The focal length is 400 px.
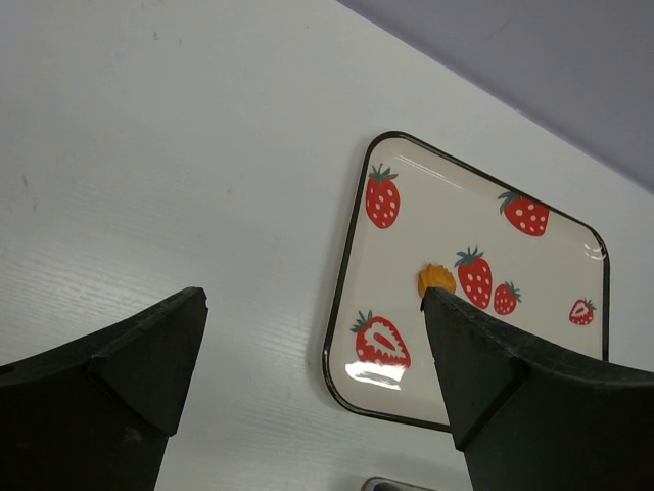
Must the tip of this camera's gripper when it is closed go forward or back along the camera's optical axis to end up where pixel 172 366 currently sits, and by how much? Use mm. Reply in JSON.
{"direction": "back", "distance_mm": 32}

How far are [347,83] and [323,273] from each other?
7.58 inches

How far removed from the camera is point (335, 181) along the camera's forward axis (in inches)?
14.49

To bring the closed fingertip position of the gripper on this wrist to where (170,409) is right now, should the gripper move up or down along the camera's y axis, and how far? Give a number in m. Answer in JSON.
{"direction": "down", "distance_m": 0.030}

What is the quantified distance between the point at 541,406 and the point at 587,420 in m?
0.012

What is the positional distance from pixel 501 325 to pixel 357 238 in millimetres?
263

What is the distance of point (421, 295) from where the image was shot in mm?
379

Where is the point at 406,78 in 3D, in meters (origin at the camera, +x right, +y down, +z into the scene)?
(0.082, -0.185, 0.426)

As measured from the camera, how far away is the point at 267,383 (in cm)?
31.0

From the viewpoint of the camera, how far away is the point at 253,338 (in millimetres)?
312

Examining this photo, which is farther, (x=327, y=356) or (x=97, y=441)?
(x=327, y=356)

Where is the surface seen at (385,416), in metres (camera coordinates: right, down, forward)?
(0.046, 0.137, 0.329)

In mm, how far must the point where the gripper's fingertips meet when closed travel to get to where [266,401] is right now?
191

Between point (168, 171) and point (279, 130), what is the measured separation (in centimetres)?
10.3

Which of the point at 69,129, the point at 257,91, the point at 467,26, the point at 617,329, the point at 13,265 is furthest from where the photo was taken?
the point at 617,329

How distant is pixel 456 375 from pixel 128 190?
0.271m

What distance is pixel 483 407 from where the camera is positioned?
9.4 cm

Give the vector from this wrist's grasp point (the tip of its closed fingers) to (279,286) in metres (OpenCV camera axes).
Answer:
(-0.036, 0.013, 0.179)

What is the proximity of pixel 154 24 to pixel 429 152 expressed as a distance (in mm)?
274

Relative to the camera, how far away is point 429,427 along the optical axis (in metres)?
0.345

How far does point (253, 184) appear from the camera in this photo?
336mm

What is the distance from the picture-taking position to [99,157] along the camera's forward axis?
29.1cm

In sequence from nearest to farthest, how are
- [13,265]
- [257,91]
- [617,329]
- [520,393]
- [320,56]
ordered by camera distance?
[520,393] < [13,265] < [257,91] < [320,56] < [617,329]

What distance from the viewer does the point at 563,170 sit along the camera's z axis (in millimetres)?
508

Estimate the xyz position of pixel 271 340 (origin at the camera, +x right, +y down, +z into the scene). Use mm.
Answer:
(-47, 70, 317)

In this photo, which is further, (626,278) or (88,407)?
(626,278)

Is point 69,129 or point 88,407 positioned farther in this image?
point 69,129
